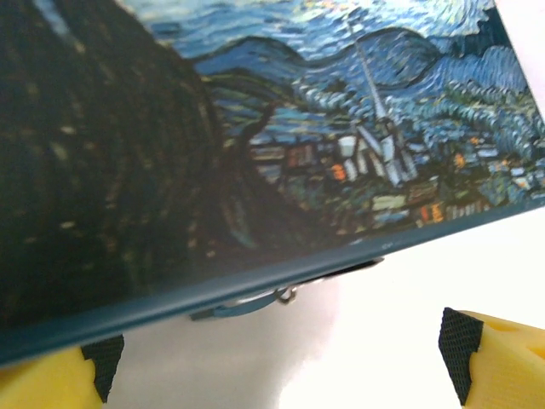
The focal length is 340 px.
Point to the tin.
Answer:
(298,128)

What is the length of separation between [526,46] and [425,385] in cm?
34.2

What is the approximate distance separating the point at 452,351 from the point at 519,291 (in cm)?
15.4

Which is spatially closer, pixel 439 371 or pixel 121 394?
pixel 121 394

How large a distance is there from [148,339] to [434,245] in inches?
5.73

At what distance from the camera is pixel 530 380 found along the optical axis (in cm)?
6.2

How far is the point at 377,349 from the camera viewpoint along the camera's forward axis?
14.0 cm

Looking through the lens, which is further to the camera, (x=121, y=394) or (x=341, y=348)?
(x=341, y=348)

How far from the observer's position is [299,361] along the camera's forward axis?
12.3 centimetres

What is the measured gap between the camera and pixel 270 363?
117 mm

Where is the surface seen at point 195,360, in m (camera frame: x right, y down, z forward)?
(-0.025, 0.050, 0.106)

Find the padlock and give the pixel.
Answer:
(244,307)

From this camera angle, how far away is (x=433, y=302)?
16.4 centimetres

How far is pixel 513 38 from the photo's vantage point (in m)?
0.31

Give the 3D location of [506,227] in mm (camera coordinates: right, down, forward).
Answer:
(150, 15, 214)

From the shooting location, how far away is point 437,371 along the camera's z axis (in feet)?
0.50

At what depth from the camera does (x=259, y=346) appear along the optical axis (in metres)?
0.12

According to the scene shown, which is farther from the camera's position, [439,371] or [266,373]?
[439,371]

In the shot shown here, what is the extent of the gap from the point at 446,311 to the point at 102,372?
0.307 feet
